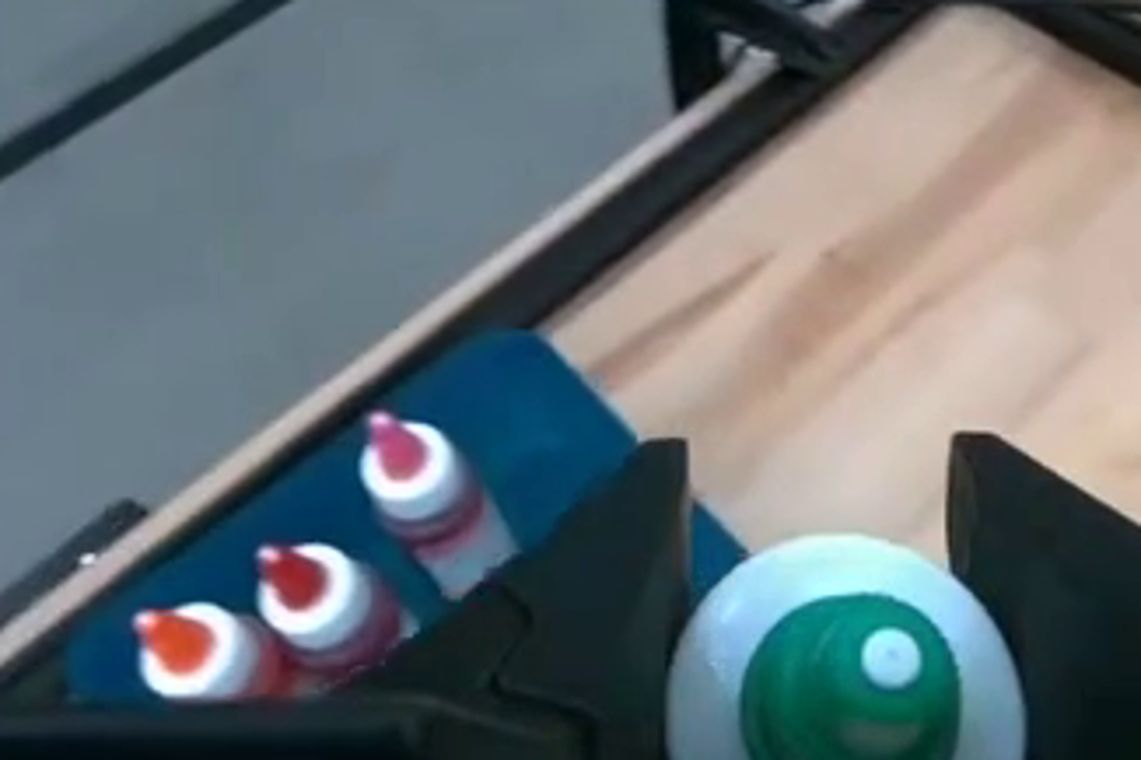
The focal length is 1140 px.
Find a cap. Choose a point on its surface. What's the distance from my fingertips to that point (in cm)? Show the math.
Where the fingertips would meet: pixel (833, 497), depth ≈ 11.0 cm
Cap: pixel (848, 705), depth ≈ 7.5 cm
Forward = object depth − fingertip depth = 7.5 − 11.0 = -3.5 cm
Right of the fingertips ≈ -0.2 cm
Down from the fingertips ≈ 0.8 cm
Straight-line distance = √(forward² + right² + down²) = √((-3.5)² + (-0.2)² + 0.8²) = 3.6 cm
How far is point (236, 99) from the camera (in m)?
1.78
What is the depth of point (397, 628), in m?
0.35
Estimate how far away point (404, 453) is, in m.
0.34
